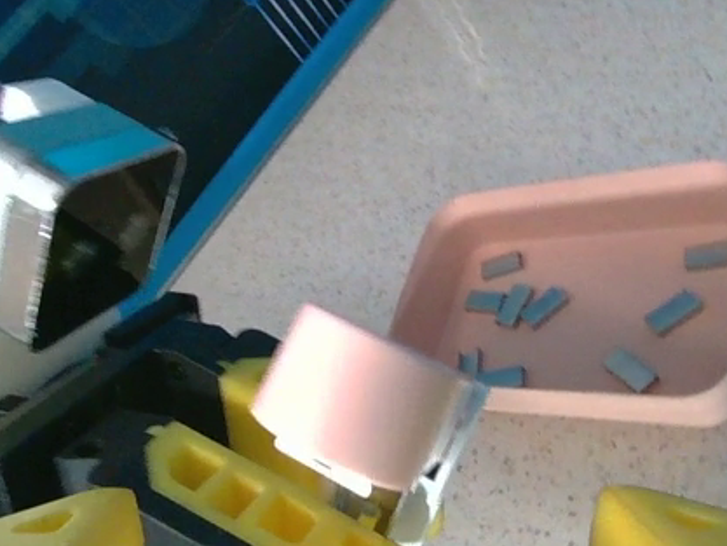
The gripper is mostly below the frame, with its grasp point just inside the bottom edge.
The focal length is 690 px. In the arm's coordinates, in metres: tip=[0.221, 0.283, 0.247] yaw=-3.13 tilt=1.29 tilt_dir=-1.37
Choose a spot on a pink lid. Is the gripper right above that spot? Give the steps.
Pink lid: pixel (353, 395)
Where the gripper would land: below the image
Error right in the image ≈ -0.007 m
Error up in the image ≈ 0.027 m
Image right, in the arm's axes = (cos(yaw), sin(yaw)) = (cos(-3.13), sin(-3.13)) = (-1.000, -0.012)
Image up, in the arm's axes = (-sin(yaw), cos(yaw)) = (0.012, -1.000)
Move = error right * image right + error up * image up = -0.007 * (-1.000, -0.012) + 0.027 * (0.012, -1.000) = (0.007, -0.027) m
Target = tip + move = (0.221, 0.283) + (0.007, -0.027) = (0.228, 0.256) m
Distance to move = sqrt(0.007^2 + (-0.027)^2) = 0.028 m
Lined up (within 0.02 m)? 0.028 >= 0.02, so no
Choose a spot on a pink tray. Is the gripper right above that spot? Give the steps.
Pink tray: pixel (570, 403)
Where the gripper would land: below the image
Error right in the image ≈ -0.017 m
Error up in the image ≈ 0.139 m
Image right, in the arm's axes = (cos(yaw), sin(yaw)) = (cos(-3.13), sin(-3.13)) = (-1.000, -0.012)
Image up, in the arm's axes = (-sin(yaw), cos(yaw)) = (0.012, -1.000)
Move = error right * image right + error up * image up = -0.017 * (-1.000, -0.012) + 0.139 * (0.012, -1.000) = (0.019, -0.139) m
Target = tip + move = (0.221, 0.283) + (0.019, -0.139) = (0.240, 0.144) m
Distance to move = sqrt(0.019^2 + (-0.139)^2) = 0.140 m
Lined up (within 0.02 m)? 0.140 >= 0.02, so no
